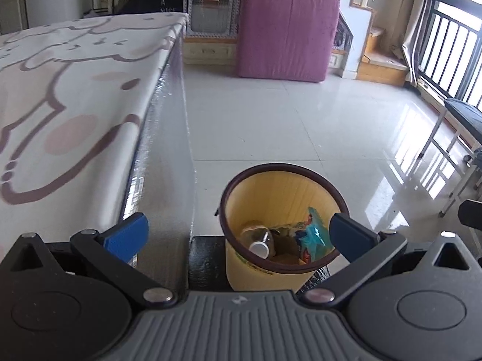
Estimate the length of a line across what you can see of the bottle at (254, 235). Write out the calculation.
Actual size ≈ 7.9 cm
Endpoints: (244, 226), (274, 254)
Size in pixels = √((274 - 244)² + (254 - 226)²) = 41 px
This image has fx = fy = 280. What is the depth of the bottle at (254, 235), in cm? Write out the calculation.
Depth = focal length × actual size / size in pixels = 280 × 7.9 / 41 = 54.0 cm
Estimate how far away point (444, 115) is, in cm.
130.6
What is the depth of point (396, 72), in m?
2.282
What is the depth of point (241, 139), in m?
1.472
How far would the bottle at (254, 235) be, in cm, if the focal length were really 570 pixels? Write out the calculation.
Depth = focal length × actual size / size in pixels = 570 × 7.9 / 41 = 109.8 cm
